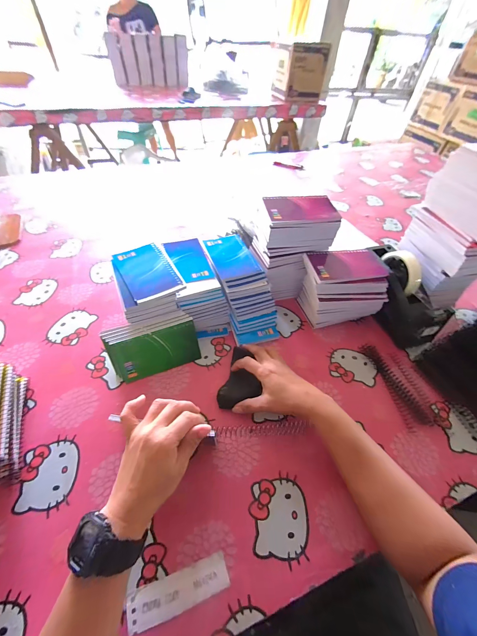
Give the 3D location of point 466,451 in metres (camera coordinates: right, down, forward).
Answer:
(0.341, 0.200, 0.387)

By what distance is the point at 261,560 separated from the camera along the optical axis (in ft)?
0.983

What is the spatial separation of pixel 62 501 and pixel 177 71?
2.721m

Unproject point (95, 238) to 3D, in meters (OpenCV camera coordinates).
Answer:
(-0.380, -0.212, 0.669)

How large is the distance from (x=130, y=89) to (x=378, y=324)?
2.585m

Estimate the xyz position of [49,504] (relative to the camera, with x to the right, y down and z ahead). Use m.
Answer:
(-0.235, 0.232, 0.316)

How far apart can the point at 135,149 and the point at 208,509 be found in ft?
7.573

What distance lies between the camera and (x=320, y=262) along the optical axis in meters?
0.522

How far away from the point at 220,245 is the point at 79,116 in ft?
5.498

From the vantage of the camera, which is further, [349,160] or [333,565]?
[349,160]

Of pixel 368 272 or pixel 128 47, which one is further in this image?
pixel 128 47

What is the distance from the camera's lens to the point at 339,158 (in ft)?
3.908

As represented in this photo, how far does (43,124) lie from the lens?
147.9cm

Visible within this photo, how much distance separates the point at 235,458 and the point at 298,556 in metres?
0.126

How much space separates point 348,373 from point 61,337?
528mm

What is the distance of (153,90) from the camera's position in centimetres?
200.0

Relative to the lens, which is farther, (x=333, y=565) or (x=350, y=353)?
(x=350, y=353)

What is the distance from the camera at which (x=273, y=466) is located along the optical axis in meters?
0.359

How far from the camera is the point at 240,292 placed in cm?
47.1

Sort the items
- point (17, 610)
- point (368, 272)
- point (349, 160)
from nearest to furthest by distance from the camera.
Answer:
point (17, 610) < point (368, 272) < point (349, 160)

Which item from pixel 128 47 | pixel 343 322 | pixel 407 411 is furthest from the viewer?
pixel 128 47

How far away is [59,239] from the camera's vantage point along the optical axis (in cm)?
65.4

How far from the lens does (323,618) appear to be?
0.330 m
